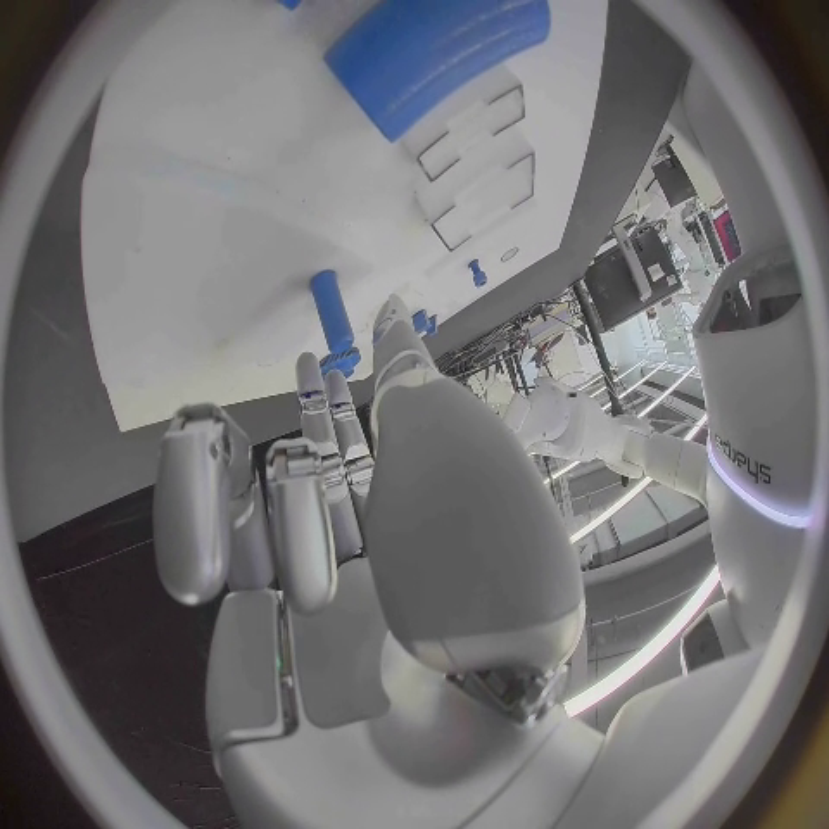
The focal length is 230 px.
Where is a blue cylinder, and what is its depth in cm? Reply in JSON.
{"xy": [332, 311], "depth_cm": 12.2}
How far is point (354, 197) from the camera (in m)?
0.097
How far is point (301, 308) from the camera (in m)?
0.157
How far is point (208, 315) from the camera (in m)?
0.104
